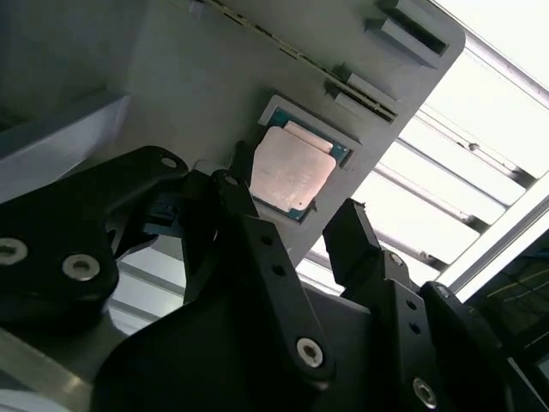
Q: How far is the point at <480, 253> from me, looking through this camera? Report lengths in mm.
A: 242
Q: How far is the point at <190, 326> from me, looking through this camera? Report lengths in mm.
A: 65
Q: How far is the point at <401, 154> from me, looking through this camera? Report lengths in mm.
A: 207
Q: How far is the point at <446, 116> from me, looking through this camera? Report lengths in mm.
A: 196
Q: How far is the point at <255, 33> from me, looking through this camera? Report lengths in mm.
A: 170
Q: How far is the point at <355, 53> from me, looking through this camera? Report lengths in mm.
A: 174
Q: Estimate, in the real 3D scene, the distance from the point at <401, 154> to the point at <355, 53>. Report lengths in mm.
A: 67
